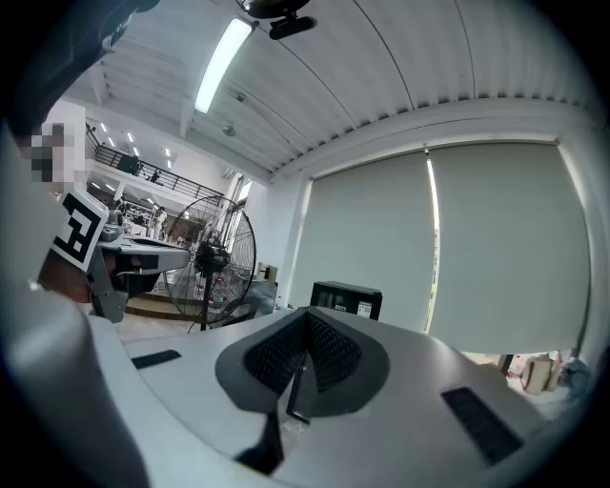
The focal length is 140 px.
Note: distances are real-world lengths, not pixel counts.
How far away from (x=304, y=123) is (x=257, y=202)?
2.281 meters

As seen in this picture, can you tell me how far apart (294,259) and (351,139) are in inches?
77.96

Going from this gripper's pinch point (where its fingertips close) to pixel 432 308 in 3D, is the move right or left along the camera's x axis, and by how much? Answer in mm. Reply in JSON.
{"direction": "right", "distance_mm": 1090}

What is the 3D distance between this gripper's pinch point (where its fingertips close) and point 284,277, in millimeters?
2163

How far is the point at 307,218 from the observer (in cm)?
239.2

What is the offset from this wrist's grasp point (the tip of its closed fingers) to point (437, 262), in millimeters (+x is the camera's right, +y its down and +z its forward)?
(1170, 176, 925)

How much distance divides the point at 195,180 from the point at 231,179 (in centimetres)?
192.1

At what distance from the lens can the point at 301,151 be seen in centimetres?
239.1

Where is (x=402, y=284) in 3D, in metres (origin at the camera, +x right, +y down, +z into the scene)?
(0.903, 0.455, 1.207)

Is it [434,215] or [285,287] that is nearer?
[434,215]

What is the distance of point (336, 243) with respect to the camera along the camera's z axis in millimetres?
1868

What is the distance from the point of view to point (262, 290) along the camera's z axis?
74.19 inches

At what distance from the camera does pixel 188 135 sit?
1.965 meters

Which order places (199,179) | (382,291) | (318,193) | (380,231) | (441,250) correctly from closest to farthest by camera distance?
(441,250) < (382,291) < (380,231) < (318,193) < (199,179)

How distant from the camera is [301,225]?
240.5 cm

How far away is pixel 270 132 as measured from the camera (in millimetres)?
2059

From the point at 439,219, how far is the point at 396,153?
1.000 meters

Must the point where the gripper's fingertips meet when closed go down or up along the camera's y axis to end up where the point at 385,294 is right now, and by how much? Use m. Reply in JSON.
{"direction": "down", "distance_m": 0.526}

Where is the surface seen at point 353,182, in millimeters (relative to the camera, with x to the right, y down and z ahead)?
(633, -774, 1928)

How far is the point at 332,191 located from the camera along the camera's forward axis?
7.128 ft

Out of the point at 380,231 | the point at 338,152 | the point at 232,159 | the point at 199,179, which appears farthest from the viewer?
the point at 199,179

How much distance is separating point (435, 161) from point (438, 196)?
457 millimetres

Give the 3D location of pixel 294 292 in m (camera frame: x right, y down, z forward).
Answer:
(-0.223, 0.858, 2.164)

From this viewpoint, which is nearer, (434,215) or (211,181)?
(434,215)

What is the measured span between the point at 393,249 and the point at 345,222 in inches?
27.69

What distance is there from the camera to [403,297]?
3.818 feet

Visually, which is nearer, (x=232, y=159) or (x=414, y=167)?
(x=414, y=167)
